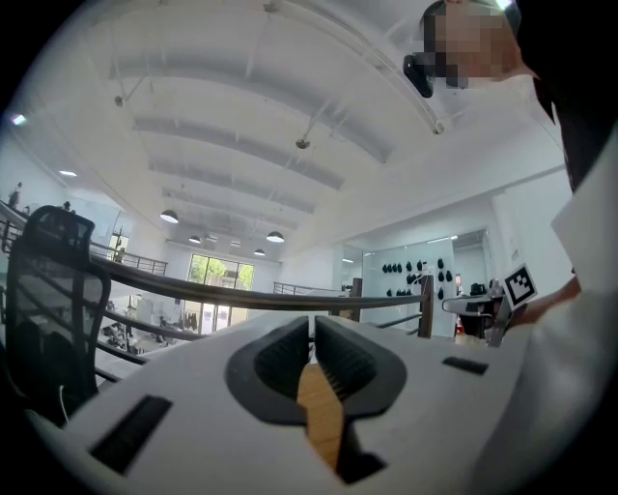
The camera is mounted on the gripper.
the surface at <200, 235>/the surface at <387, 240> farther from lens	the surface at <200, 235>
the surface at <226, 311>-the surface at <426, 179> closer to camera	the surface at <426, 179>
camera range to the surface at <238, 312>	21.4 feet
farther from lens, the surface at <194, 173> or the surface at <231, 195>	the surface at <231, 195>
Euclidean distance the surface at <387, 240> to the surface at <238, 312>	24.0 feet
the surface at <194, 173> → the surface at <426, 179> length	18.7 feet
